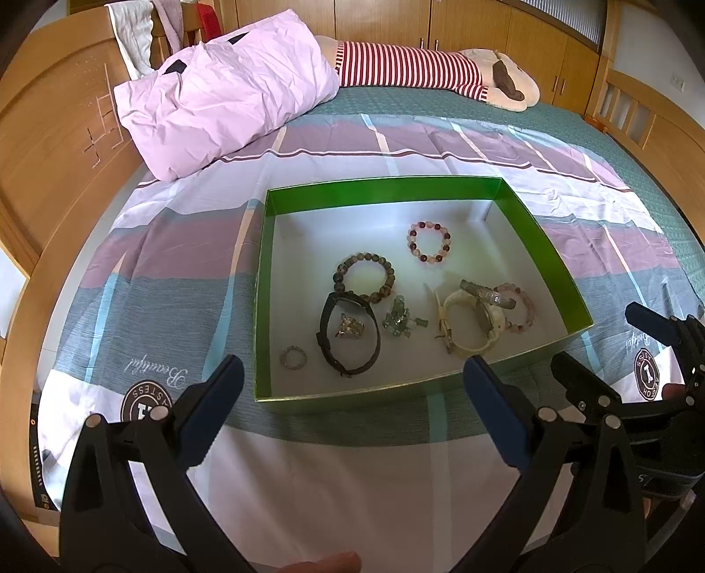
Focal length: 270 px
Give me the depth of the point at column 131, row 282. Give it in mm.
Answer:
Approximately 277 mm.
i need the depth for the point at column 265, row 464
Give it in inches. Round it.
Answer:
Approximately 7 in.
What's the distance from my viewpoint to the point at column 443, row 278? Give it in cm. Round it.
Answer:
Approximately 28 cm.
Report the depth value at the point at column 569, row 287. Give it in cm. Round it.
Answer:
Approximately 20 cm.
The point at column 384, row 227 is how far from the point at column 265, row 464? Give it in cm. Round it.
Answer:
Approximately 28 cm.
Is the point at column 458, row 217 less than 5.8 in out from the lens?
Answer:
No.
